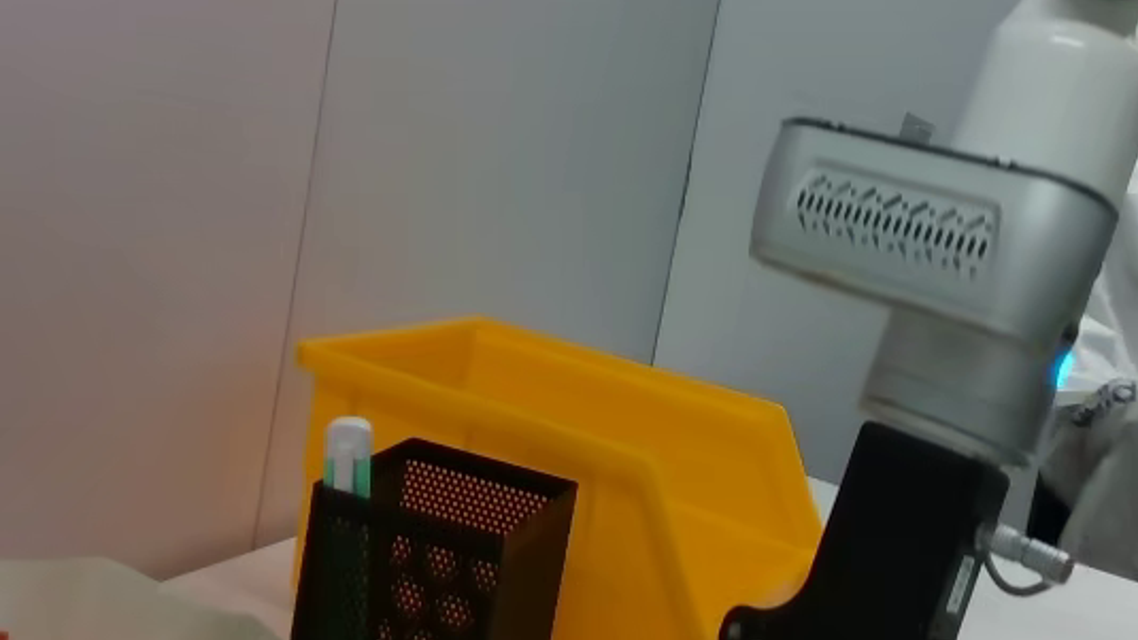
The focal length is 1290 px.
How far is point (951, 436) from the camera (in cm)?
35.6
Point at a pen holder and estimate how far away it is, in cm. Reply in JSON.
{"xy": [428, 590], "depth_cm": 42.8}
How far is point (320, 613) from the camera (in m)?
0.44
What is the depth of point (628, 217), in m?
0.96
